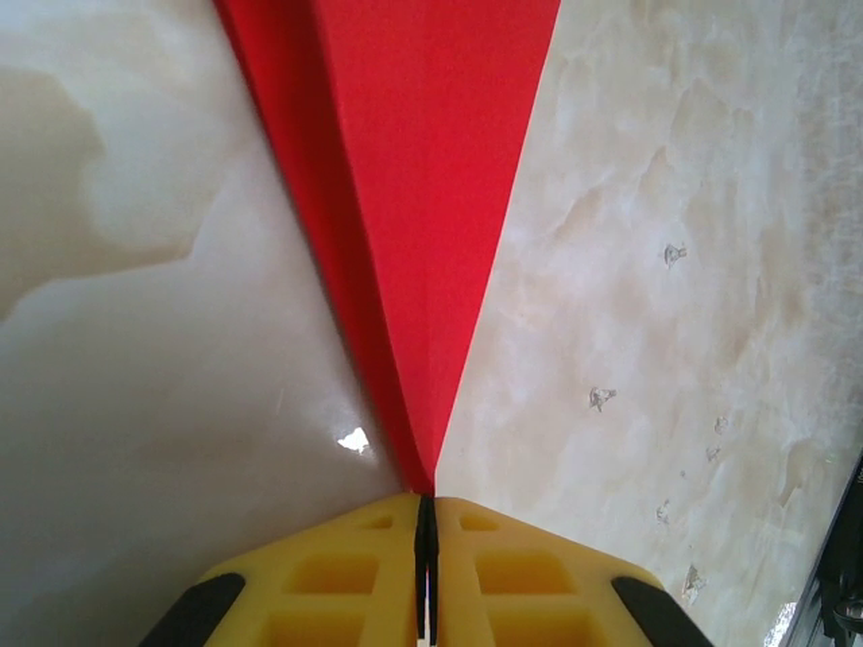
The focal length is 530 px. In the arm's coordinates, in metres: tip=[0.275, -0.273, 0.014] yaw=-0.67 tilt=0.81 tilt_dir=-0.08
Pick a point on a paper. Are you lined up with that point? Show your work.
Paper: at (420, 202)
Where the gripper would land if lowered vertically: (411, 514)
Gap right in the picture ≈ -0.001 m
Gap up in the picture ≈ 0.056 m
Picture right, in the arm's axes = (cos(yaw), sin(yaw)) = (cos(-0.67), sin(-0.67)) = (0.784, -0.621)
Picture up, in the arm's axes = (-sin(yaw), cos(yaw)) = (0.621, 0.784)
Move = gap right * picture right + gap up * picture up = -0.001 * (0.784, -0.621) + 0.056 * (0.621, 0.784) = (0.034, 0.045) m
Goal = tip + move = (0.275, -0.273) + (0.034, 0.045) = (0.309, -0.228) m
Distance to move = sqrt(0.034^2 + 0.045^2) = 0.056 m
Lined up (within 0.02 m)? 0.056 >= 0.02, so no
